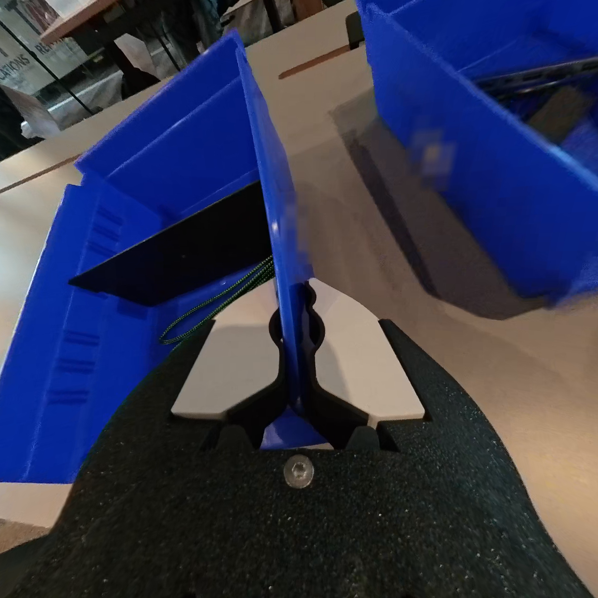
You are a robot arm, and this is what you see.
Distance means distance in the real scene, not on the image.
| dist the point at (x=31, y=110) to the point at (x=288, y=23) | 90.9 in |
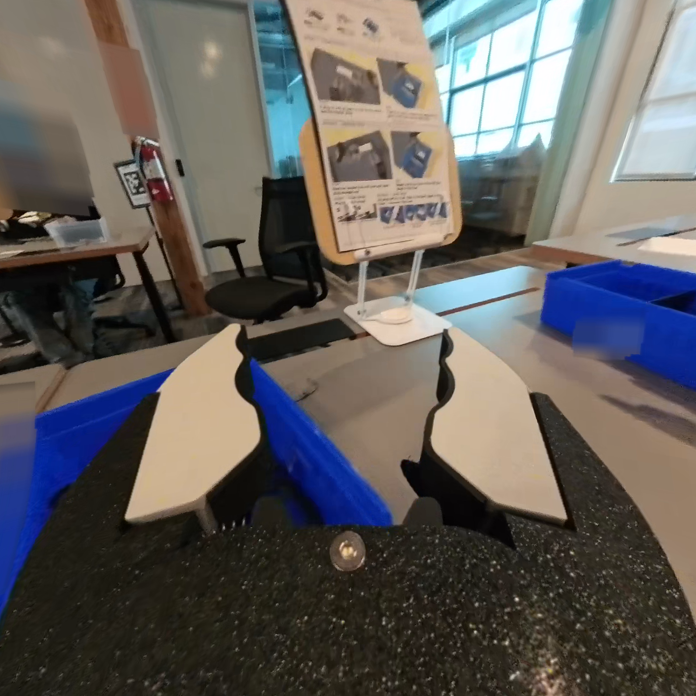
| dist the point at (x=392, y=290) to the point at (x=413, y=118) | 91.4 in |
